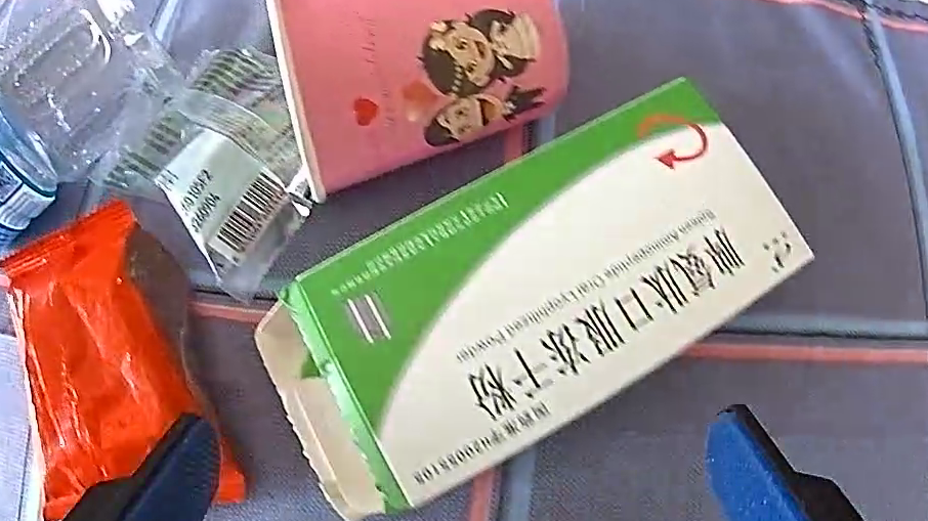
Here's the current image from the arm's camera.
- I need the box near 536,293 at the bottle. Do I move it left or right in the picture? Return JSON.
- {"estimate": "left"}
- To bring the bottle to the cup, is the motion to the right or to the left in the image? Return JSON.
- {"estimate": "right"}
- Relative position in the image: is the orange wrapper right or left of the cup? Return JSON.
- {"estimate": "left"}
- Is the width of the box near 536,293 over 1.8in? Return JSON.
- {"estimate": true}
